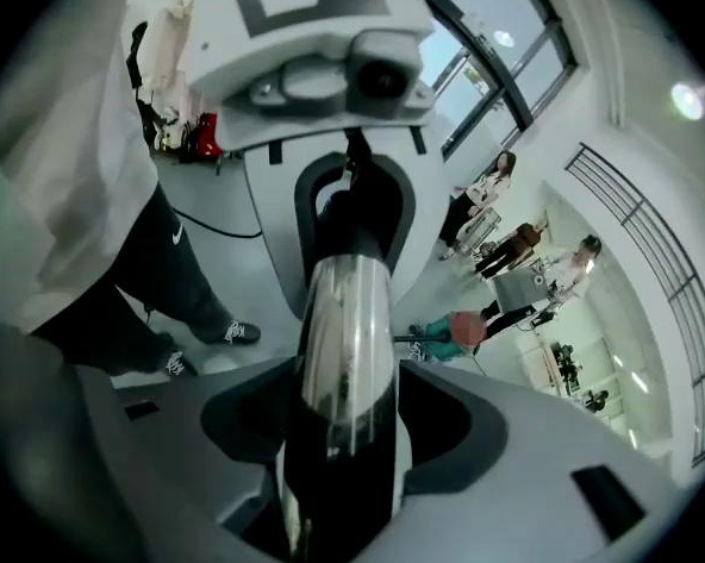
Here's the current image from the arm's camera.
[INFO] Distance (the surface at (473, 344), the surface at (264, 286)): 142cm
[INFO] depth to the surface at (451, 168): 245cm
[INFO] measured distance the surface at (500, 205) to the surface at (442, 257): 181cm
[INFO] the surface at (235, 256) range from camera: 101cm
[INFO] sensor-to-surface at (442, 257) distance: 280cm
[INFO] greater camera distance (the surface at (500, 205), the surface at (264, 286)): The surface at (500, 205)
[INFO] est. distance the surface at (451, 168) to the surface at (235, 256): 325cm
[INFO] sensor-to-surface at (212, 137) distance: 108cm
